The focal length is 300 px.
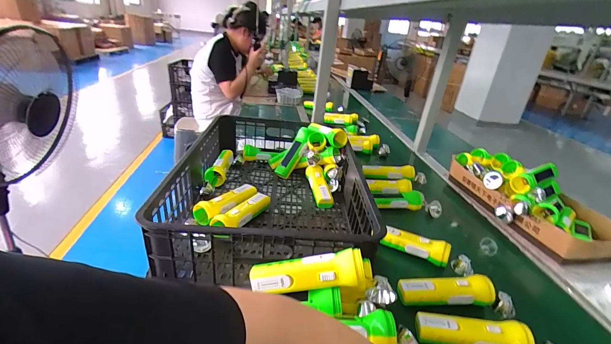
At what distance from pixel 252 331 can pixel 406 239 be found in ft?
1.48

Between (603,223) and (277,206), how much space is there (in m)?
0.72

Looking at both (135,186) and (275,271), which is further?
(135,186)

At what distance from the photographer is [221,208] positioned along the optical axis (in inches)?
24.76

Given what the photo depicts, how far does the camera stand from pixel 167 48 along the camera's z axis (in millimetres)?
1678

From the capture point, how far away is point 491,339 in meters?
0.44

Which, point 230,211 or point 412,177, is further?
point 412,177

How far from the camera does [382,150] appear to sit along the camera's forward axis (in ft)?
3.40

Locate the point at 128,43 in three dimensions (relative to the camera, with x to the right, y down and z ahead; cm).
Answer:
(-94.2, -68.3, 161.8)

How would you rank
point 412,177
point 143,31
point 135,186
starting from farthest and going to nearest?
point 135,186 → point 143,31 → point 412,177

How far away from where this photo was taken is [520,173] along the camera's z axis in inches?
27.68

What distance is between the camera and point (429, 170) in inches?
40.02

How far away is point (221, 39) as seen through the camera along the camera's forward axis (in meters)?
0.85

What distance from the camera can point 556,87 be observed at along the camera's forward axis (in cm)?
221.3

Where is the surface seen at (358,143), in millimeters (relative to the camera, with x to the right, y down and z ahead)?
(183, -96, 1037)

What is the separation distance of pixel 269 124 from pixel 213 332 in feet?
2.17

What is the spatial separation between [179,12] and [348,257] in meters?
1.52

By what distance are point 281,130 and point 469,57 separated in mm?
1878

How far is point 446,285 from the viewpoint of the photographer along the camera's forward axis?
53.0cm

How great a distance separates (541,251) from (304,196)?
531 millimetres

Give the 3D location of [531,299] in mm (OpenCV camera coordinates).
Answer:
(496, 280, 664)

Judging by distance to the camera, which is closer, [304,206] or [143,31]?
[304,206]

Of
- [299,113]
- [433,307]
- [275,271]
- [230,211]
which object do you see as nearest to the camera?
[275,271]
